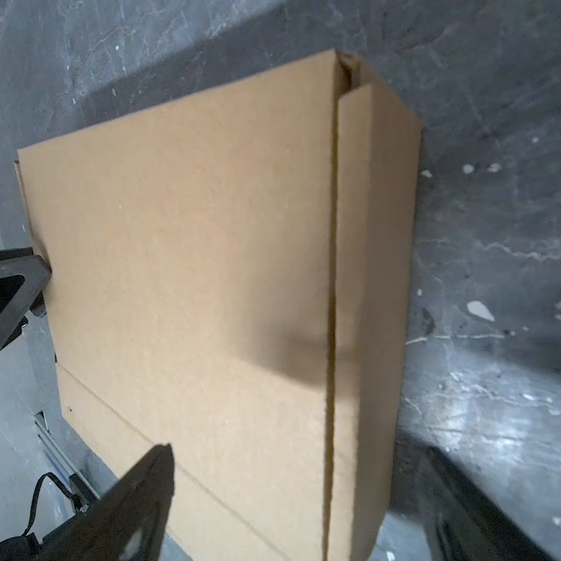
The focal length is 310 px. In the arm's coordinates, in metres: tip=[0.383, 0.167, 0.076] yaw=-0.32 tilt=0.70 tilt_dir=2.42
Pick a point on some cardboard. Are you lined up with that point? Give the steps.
Cardboard: pixel (220, 213)
Spot straight below the gripper: (315, 439)
Offset right in the image ≈ -0.039 m
Offset up in the image ≈ 0.068 m
Image right, in the arm's axes = (cos(yaw), sin(yaw)) = (cos(-0.32), sin(-0.32)) = (0.949, -0.315)
Image up, in the arm's axes = (-sin(yaw), cos(yaw)) = (0.315, 0.949)
Move = offset right × image right + offset up × image up = -0.039 × (0.949, -0.315) + 0.068 × (0.315, 0.949) = (-0.016, 0.077) m
Goal = tip + move = (0.383, 0.167) + (-0.016, 0.077) = (0.367, 0.244) m
Length of the move = √((-0.016)² + 0.077²) = 0.079 m
Lined up (within 0.02 m)? 0.079 ≥ 0.02, so no
